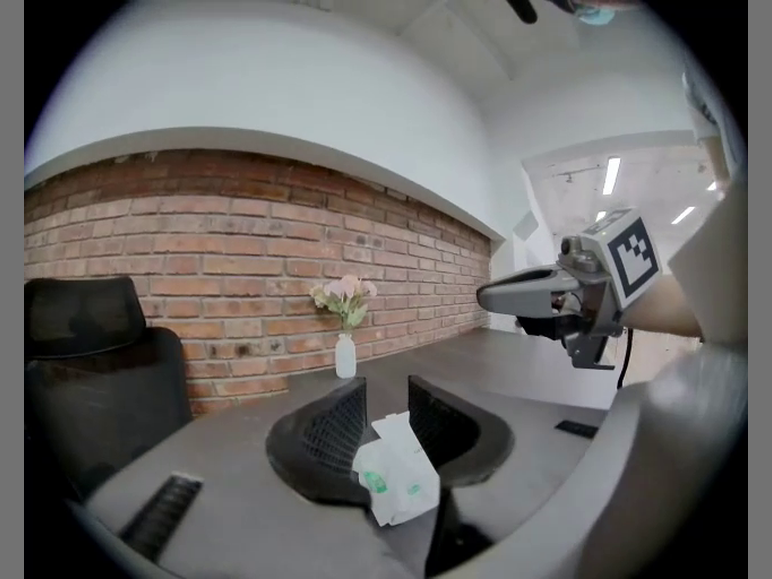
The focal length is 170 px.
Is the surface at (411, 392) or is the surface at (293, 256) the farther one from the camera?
Farther: the surface at (293, 256)
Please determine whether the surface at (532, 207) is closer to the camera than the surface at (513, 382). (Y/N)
N
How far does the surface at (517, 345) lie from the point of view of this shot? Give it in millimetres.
Roughly 707 mm.
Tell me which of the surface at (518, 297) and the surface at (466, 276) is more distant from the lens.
The farther one is the surface at (466, 276).
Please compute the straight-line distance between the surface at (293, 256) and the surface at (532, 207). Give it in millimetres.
approx 1617 mm
